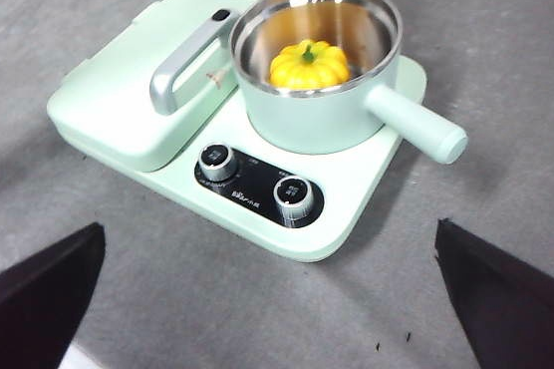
Question: To pick up the knob at (218,165), how wide is it across (m)? No need to be exact.
Answer: Approx. 0.03 meters

Question: Where along the depth axis is the knob at (218,165), counting from the camera (m)? No need to be exact.
Answer: Approx. 0.41 meters

Question: How far back from the lens is the lid at (101,110) (m)? No need to be exact.
Answer: Approx. 0.46 meters

